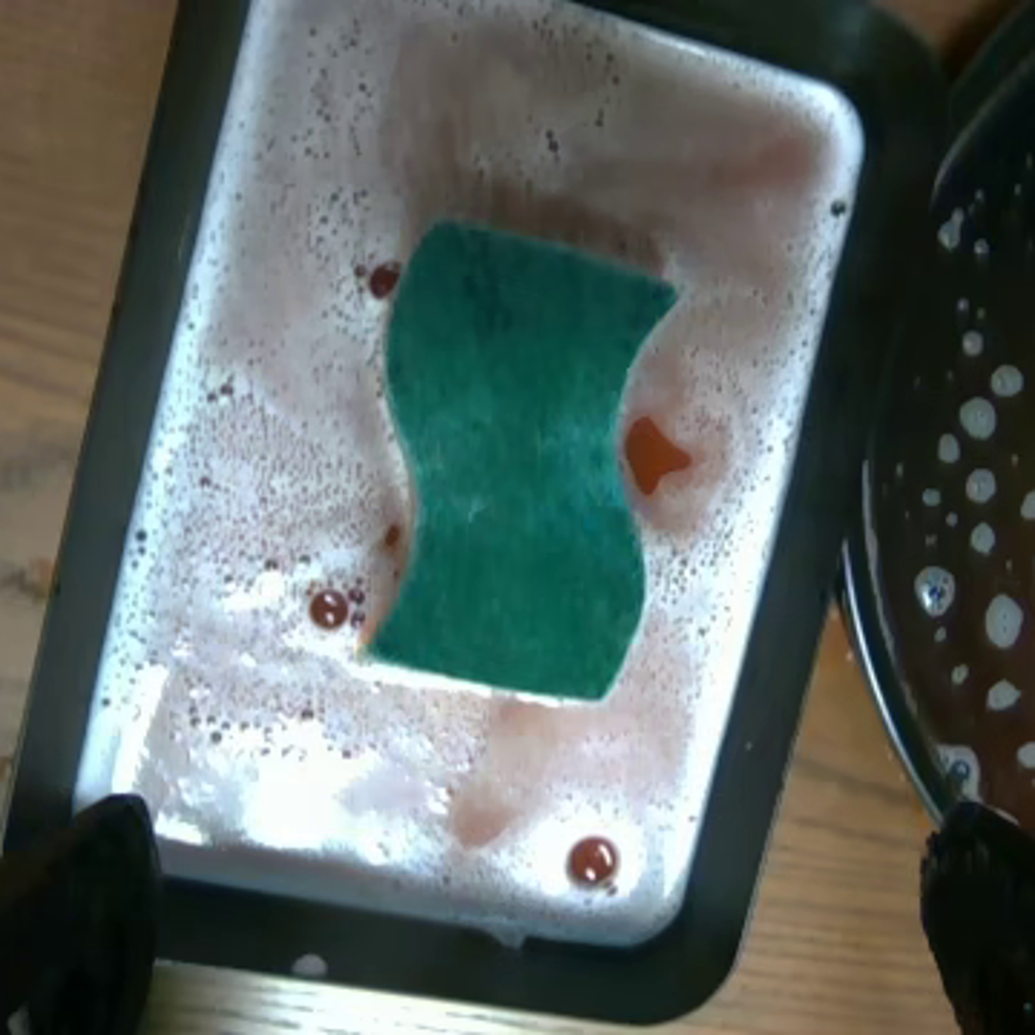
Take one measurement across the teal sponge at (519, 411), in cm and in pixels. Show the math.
Physical size ~ 11.4 cm
Edge pixels: (492, 686), (537, 240)
Size in pixels = sqrt((537 - 492)**2 + (686 - 240)**2) = 448 px
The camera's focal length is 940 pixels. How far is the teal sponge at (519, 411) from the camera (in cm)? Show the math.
Distance = focal length * physical size / size in pixels = 940 * 11.4 / 448 = 23.9 cm
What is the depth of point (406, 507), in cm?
25.2
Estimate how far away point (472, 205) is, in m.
0.253
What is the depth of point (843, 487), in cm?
27.5
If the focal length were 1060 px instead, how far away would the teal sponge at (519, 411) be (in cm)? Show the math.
Distance = focal length * physical size / size in pixels = 1060 * 11.4 / 448 = 27.0 cm
